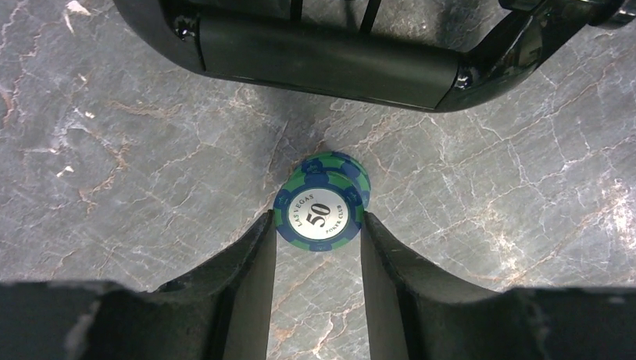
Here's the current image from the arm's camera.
Query: the black case handle at [323, 60] vs the grey marble-patterned table at [105, 146], which is further away
1: the grey marble-patterned table
2: the black case handle
Result: 1: the grey marble-patterned table
Query: What's the range from the camera to the surface at [312, 161]?
1: 6 inches
2: 11 inches
Result: 1: 6 inches
Query: Please report the distance between the lens and the surface at [518, 176].
1: 9 inches
2: 6 inches
3: 14 inches
Result: 2: 6 inches
Query: the surface at [417, 12] further from lens than the surface at [274, 159]
1: Yes
2: No
Result: 2: No
Query: Range to the surface at [545, 219]?
1: 15 inches
2: 7 inches
Result: 2: 7 inches
Query: How far back from the lens is the surface at [19, 201]?
1: 3 inches
2: 7 inches
3: 1 inch
Result: 2: 7 inches
Query: How far does the surface at [492, 169] lie from the point of view of this shot?
1: 6 inches
2: 3 inches
Result: 1: 6 inches
Query: Please estimate how far the black case handle at [323, 60] lies from the surface at [417, 12]. Roughly is fine.
Result: 2 inches
